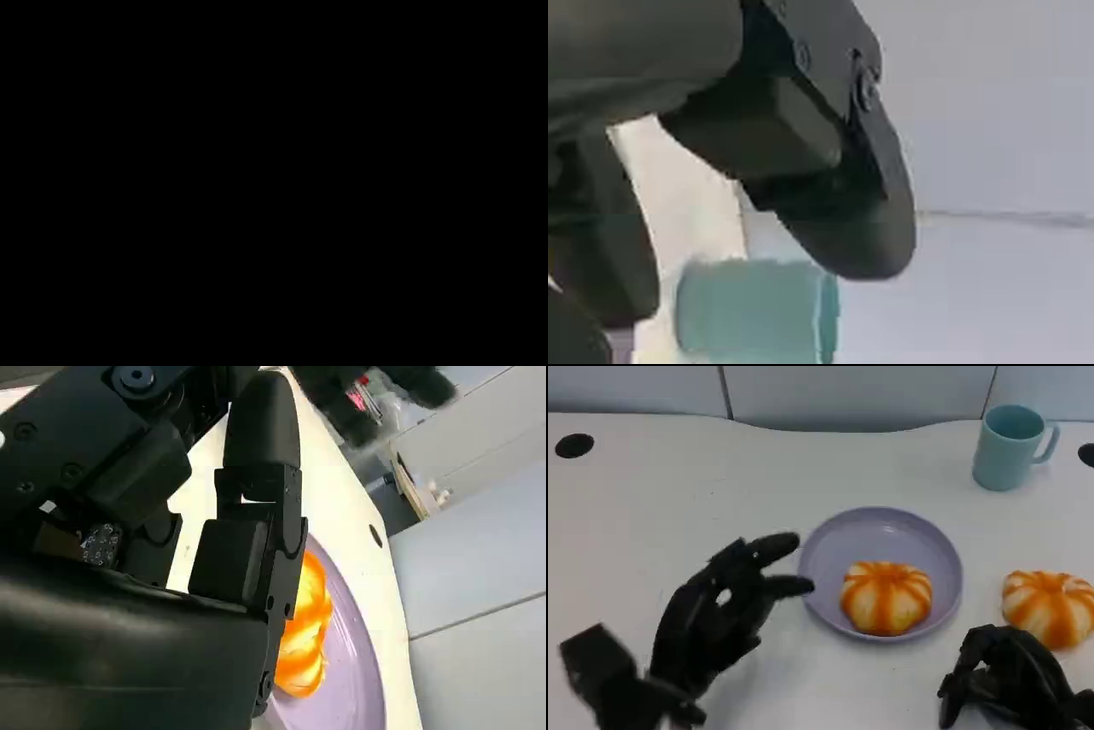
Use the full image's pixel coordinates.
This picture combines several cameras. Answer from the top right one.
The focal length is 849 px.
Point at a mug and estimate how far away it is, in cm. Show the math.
Pixel: (756, 318)
Edge pixels: (675, 321), (840, 321)
Span in pixels = 840 - 675 = 165 px
Real span: about 11.0 cm
Distance = focal length * real span / span in pixels = 849 * 11.0 / 165 = 56.6 cm
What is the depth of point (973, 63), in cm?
52.1
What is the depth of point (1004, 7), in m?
0.494
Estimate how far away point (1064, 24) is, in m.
0.489
